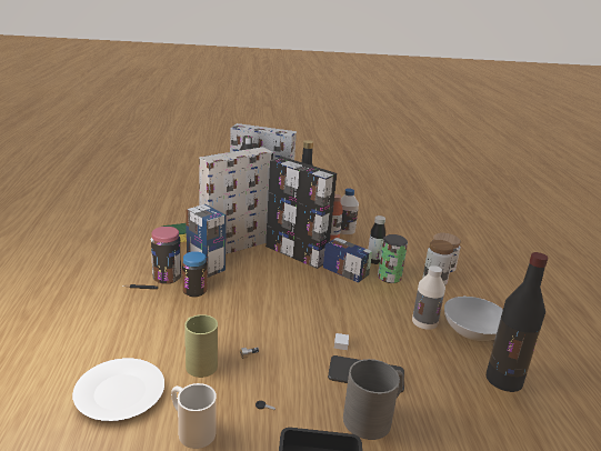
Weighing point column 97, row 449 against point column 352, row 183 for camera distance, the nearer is point column 97, row 449.
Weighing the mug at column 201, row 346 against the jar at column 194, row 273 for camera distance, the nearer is the mug.
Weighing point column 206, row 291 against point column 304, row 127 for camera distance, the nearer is point column 206, row 291.
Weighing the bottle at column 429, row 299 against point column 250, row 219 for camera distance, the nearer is the bottle at column 429, row 299.
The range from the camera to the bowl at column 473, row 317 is 138 centimetres.
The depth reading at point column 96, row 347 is 118 centimetres.
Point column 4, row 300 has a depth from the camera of 131 centimetres.
